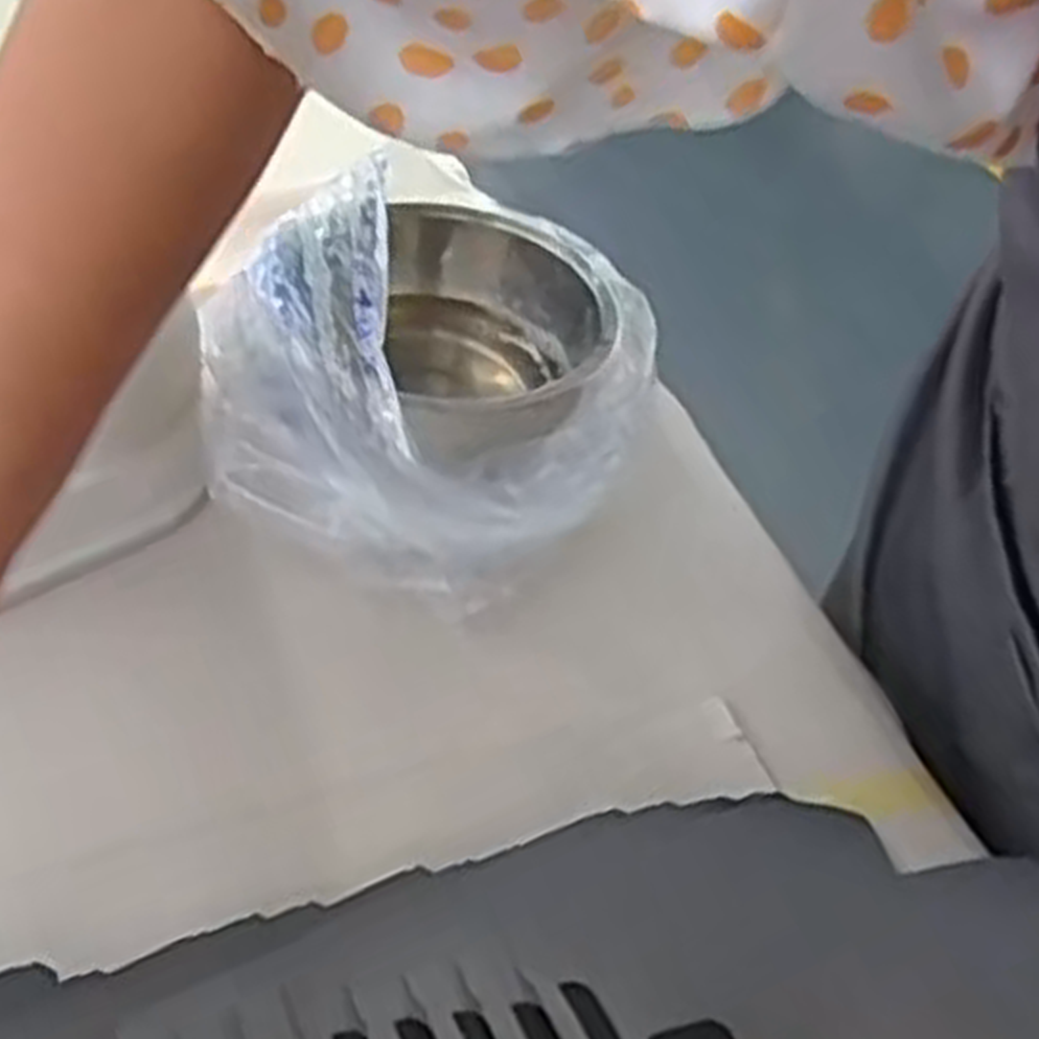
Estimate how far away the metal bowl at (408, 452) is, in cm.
57.6
